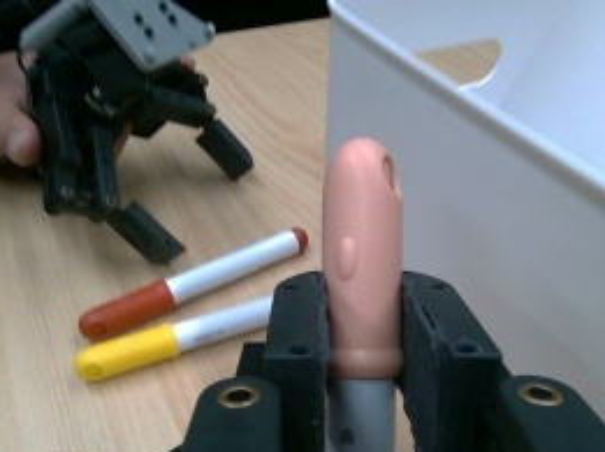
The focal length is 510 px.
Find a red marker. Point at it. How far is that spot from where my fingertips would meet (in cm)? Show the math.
Where the fingertips would meet: at (358, 317), depth ≈ 11.2 cm
Red marker: at (158, 297), depth ≈ 26.0 cm
Ahead = object depth − fingertip depth = 26.0 − 11.2 = 14.8 cm
Right of the fingertips ≈ -9.1 cm
Down from the fingertips ≈ 0.1 cm
Total distance = √(ahead² + right² + down²) = √(14.8² + (-9.1)² + 0.1²) = 17.4 cm
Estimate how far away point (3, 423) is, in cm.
22.3
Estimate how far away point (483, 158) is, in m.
0.142
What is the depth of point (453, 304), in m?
0.094
